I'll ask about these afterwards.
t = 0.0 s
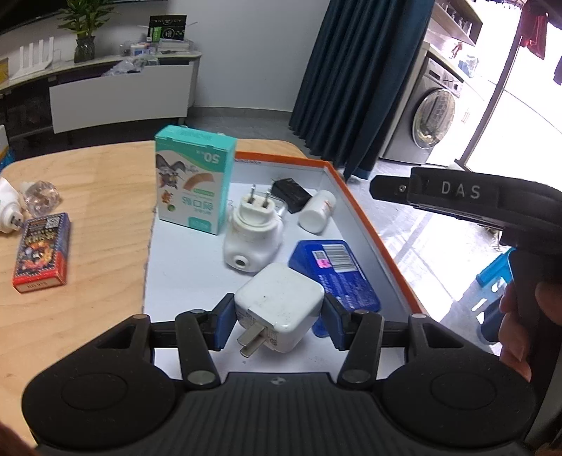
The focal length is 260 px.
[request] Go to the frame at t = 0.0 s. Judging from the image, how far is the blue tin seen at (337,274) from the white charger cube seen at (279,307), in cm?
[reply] About 11.1 centimetres, straight-line.
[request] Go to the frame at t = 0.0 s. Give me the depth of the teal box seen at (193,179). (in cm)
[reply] Roughly 22.4 centimetres.
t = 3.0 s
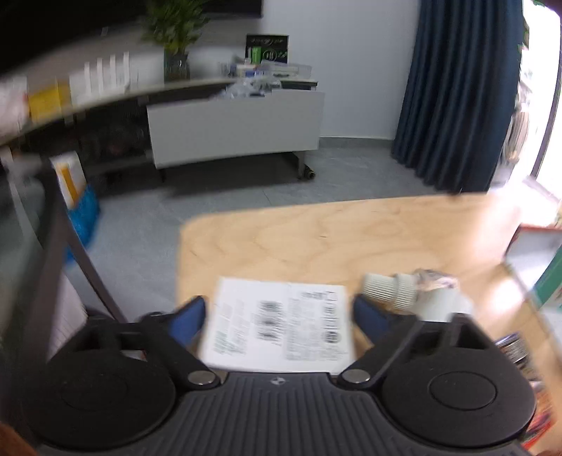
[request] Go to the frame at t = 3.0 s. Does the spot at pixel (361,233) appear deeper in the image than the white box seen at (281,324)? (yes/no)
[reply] yes
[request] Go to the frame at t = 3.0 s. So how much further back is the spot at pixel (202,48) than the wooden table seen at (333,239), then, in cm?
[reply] 71.6 centimetres, approximately.
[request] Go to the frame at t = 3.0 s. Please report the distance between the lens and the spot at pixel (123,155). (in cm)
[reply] Approximately 88.5 centimetres.
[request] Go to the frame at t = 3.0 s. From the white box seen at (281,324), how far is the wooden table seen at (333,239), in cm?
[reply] It's about 12.9 centimetres.
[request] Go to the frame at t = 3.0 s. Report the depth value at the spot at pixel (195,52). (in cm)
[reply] It's roughly 95.3 centimetres from the lens.
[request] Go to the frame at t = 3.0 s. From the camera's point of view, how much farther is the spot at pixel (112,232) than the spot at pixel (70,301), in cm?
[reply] That's about 55.3 centimetres.
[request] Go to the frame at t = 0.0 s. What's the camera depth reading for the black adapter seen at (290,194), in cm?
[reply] It's 32.6 centimetres away.
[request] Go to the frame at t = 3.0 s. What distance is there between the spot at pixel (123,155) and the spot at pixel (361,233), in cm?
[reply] approx 101.4 centimetres
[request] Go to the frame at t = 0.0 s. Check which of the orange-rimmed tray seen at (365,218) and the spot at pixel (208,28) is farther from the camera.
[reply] The spot at pixel (208,28) is more distant.
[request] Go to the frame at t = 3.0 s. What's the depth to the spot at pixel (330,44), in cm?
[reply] 107.7 centimetres.
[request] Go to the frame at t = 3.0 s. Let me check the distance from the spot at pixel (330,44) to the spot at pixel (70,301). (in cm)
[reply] My estimate is 147.9 centimetres.
